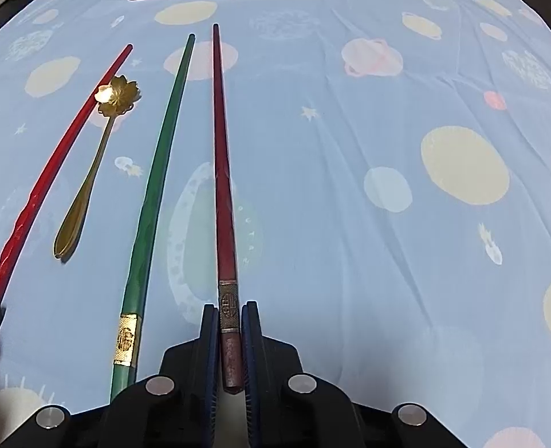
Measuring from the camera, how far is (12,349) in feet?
0.370

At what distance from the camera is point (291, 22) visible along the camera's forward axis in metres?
0.232

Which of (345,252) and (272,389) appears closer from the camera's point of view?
(272,389)

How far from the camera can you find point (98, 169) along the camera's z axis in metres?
0.163

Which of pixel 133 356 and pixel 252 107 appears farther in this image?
pixel 252 107

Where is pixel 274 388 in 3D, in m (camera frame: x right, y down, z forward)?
(0.000, 0.038, 0.077)

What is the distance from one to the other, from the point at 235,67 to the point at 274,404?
0.189m

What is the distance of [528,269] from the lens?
0.132 meters

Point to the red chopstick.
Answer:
(56, 164)

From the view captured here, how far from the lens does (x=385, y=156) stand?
16.3 cm

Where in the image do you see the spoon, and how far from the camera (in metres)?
(97, 164), 0.164 metres

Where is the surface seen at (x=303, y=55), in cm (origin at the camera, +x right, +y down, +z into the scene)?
(2.0, -10.6, 20.8)

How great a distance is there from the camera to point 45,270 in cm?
13.3

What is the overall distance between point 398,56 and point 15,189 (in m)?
0.250

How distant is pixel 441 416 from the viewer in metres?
0.103

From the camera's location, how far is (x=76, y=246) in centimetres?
13.9

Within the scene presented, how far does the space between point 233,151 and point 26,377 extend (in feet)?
0.453

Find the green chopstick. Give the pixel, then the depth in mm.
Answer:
(160, 164), 161 mm

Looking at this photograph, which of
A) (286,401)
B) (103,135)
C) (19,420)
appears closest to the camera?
(286,401)

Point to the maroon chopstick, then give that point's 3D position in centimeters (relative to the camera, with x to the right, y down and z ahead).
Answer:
(223,164), at (-2.4, -2.7, 16.1)

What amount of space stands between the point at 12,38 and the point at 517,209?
458 mm
